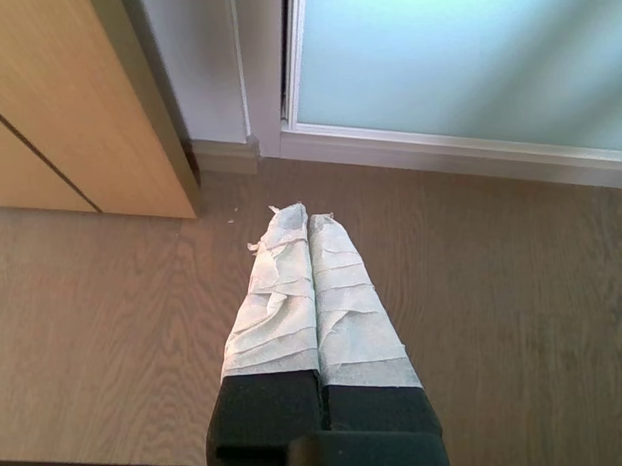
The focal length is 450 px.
(1) How far is the spot at pixel 294,111 located from the spot at pixel 29,228? (Unit: cm)
Solution: about 45.3 cm
(2) Measure the straight-line distance from the spot at pixel 105,359 to the spot at pixel 597,163. (Unit: cm)
Solution: about 79.1 cm
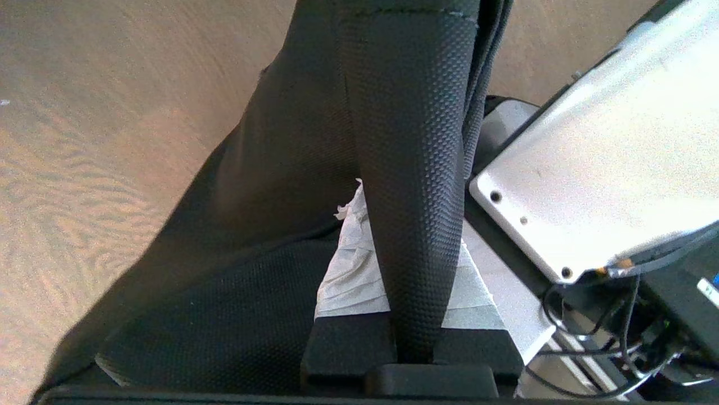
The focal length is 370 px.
(3) How far is the spot at pixel 23,144 located from the spot at pixel 177,173? (Unit: cm)
Solution: about 19.8 cm
(4) Measure the straight-line distance from the spot at pixel 157,91 to the spot at pixel 42,91. (Unit: cm)
Solution: about 14.3 cm
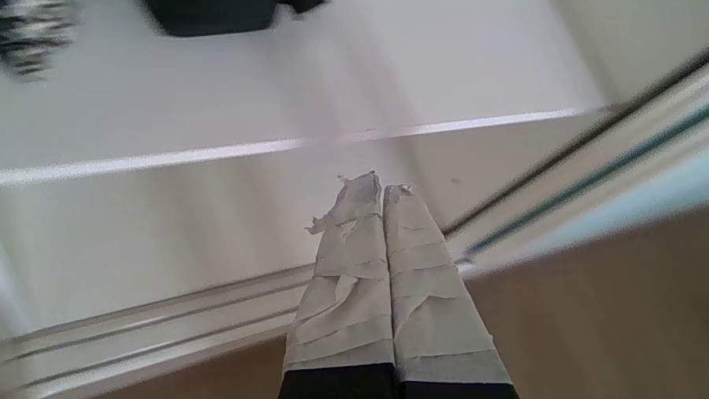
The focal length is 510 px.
(5) How far is the spot at pixel 507,297 located from the spot at pixel 604,196? (Unit: cm)
Solution: about 45.2 cm
(6) Measure the straight-line distance from the spot at pixel 280,129 to the spot at pixel 276,191. (Unit: cm)
Solution: about 49.4 cm
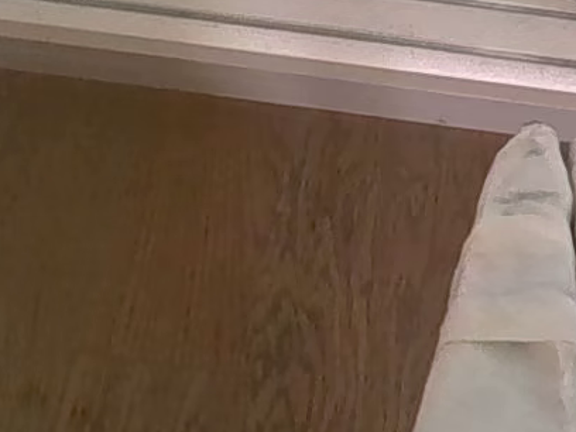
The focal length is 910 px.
(7) How far is the spot at pixel 84,76 located from the spot at pixel 67,329? (Unit: cm)
Solution: about 20.9 cm
(8) Measure the straight-line distance from the spot at pixel 38,133 to the spot at pixel 407,311. (Unit: cm)
Solution: about 33.3 cm
